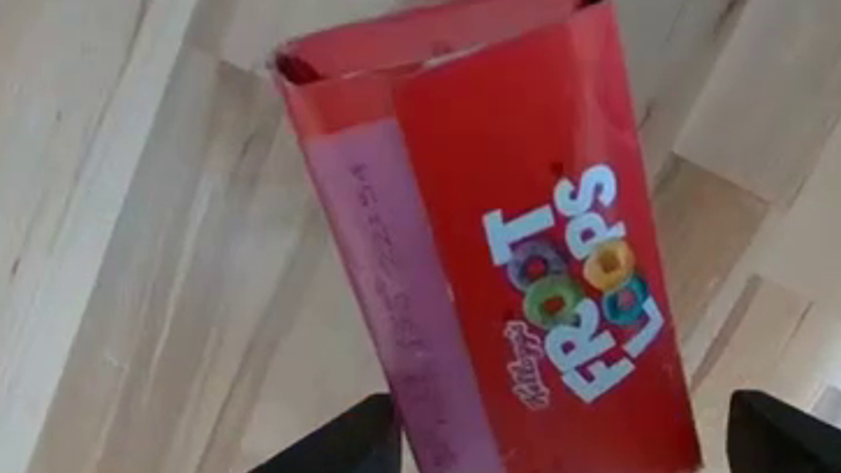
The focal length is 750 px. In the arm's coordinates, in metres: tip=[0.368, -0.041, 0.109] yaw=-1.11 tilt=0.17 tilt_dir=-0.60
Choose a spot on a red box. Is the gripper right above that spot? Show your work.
Red box: at (459, 107)
Where the gripper would land: (577, 420)
Offset right in the picture ≈ -0.017 m
Offset up in the picture ≈ 0.044 m
Picture right, in the arm's axes = (cos(yaw), sin(yaw)) = (cos(-1.11), sin(-1.11)) = (0.445, -0.896)
Picture up, in the arm's axes = (-sin(yaw), cos(yaw)) = (0.896, 0.445)
Move = offset right * picture right + offset up * picture up = -0.017 * (0.445, -0.896) + 0.044 * (0.896, 0.445) = (0.032, 0.035) m
New position = tip + move = (0.368, -0.041) + (0.032, 0.035) = (0.400, -0.006) m
Length of the move = sqrt(0.032^2 + 0.035^2) = 0.047 m
Lined up (within 0.02 m)? 0.047 >= 0.02, so no
